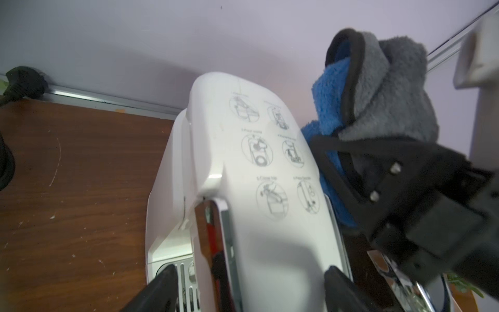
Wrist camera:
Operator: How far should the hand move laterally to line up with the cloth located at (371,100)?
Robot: Right 8.7 cm.
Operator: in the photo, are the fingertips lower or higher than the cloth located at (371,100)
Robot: Lower.
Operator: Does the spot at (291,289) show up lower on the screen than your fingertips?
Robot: Yes.
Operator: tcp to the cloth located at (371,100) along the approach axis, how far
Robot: 6.7 cm.
